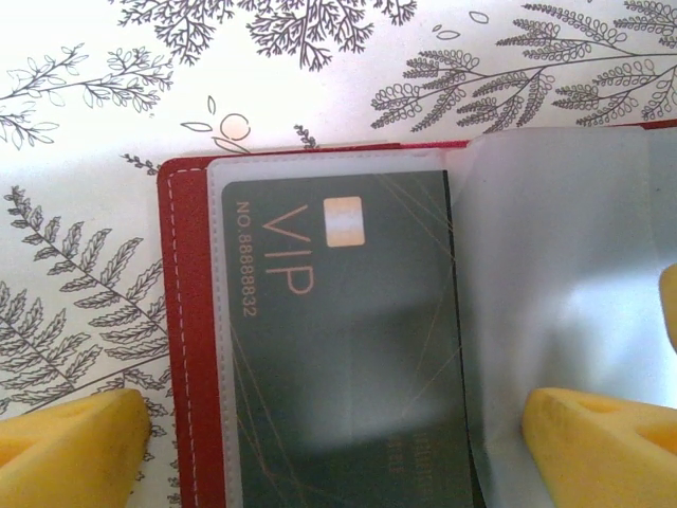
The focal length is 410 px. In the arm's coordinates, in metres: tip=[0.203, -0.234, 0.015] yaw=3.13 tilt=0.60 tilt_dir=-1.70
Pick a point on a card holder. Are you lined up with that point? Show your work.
Card holder: at (190, 349)
Going straight down, the gripper lands at: (350, 405)
Gap right in the image ≈ -0.035 m
Gap up in the image ≈ 0.013 m
Image right, in the arm's axes = (cos(yaw), sin(yaw)) = (cos(3.13), sin(3.13)) = (-1.000, 0.012)
Image up, in the arm's axes = (-sin(yaw), cos(yaw)) = (-0.012, -1.000)
Move = gap right × image right + gap up × image up = -0.035 × (-1.000, 0.012) + 0.013 × (-0.012, -1.000) = (0.035, -0.013) m
New position = tip + move = (0.203, -0.234) + (0.035, -0.013) = (0.238, -0.247) m
Distance to move = √(0.035² + (-0.013)²) = 0.037 m
Lined up (within 0.02 m)? 0.037 ≥ 0.02, so no
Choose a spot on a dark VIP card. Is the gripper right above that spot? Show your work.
Dark VIP card: at (339, 360)
Going straight down, the gripper lands at: (350, 405)
Gap right in the image ≈ -0.002 m
Gap up in the image ≈ 0.010 m
Image right, in the arm's axes = (cos(yaw), sin(yaw)) = (cos(3.13), sin(3.13)) = (-1.000, 0.012)
Image up, in the arm's axes = (-sin(yaw), cos(yaw)) = (-0.012, -1.000)
Move = gap right × image right + gap up × image up = -0.002 × (-1.000, 0.012) + 0.010 × (-0.012, -1.000) = (0.002, -0.010) m
New position = tip + move = (0.203, -0.234) + (0.002, -0.010) = (0.205, -0.244) m
Distance to move = √(0.002² + (-0.010)²) = 0.010 m
Lined up (within 0.02 m)? 0.010 < 0.02, so yes
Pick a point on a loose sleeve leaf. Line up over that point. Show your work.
Loose sleeve leaf: at (561, 265)
Going straight down, the gripper lands at: (350, 405)
Gap right in the image ≈ 0.049 m
Gap up in the image ≈ 0.031 m
Image right, in the arm's axes = (cos(yaw), sin(yaw)) = (cos(3.13), sin(3.13)) = (-1.000, 0.012)
Image up, in the arm's axes = (-sin(yaw), cos(yaw)) = (-0.012, -1.000)
Move = gap right × image right + gap up × image up = 0.049 × (-1.000, 0.012) + 0.031 × (-0.012, -1.000) = (-0.049, -0.030) m
New position = tip + move = (0.203, -0.234) + (-0.049, -0.030) = (0.154, -0.264) m
Distance to move = √((-0.049)² + (-0.030)²) = 0.057 m
Lined up to begin with (within 0.02 m)? 0.057 ≥ 0.02, so no
